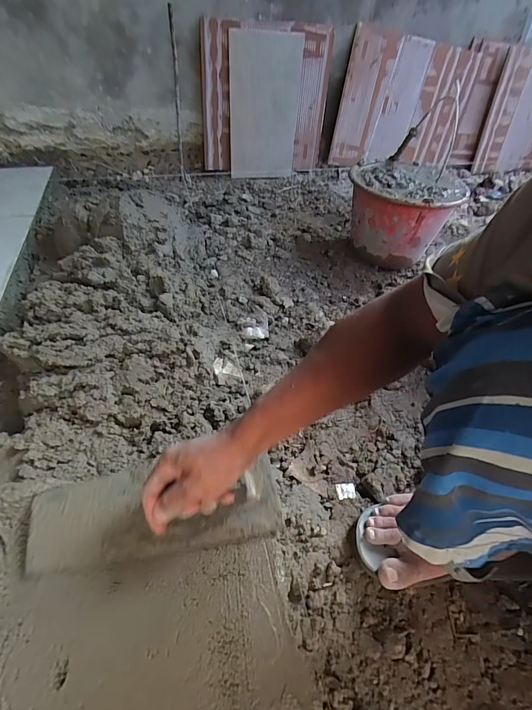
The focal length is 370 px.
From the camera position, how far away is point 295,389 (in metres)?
0.401

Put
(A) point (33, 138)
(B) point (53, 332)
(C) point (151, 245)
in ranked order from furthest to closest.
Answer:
(A) point (33, 138), (C) point (151, 245), (B) point (53, 332)

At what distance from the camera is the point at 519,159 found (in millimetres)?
1575

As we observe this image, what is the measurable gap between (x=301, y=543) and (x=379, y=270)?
740 millimetres

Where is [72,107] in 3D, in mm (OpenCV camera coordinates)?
(-597, -760, 1153)

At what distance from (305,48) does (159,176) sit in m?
0.622

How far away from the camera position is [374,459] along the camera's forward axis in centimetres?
59.7

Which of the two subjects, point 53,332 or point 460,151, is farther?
point 460,151

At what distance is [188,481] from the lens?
0.388 meters

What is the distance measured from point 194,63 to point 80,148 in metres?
0.460

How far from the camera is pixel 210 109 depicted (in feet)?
4.123

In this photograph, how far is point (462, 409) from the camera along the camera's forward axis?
8.09 inches

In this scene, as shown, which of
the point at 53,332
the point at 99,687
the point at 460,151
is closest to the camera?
the point at 99,687

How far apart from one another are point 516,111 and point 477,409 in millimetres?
1817

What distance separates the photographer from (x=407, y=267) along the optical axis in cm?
102.5

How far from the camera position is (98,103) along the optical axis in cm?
117.9

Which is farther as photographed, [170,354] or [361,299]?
[361,299]

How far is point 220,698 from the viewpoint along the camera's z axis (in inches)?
13.84

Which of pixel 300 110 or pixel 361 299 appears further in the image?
pixel 300 110

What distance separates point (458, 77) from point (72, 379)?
164.5 centimetres

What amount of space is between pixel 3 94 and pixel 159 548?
53.00 inches

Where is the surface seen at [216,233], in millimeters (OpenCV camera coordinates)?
(-139, -346, 1063)

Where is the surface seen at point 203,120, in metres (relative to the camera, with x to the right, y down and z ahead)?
(-0.213, -0.800, 1.279)
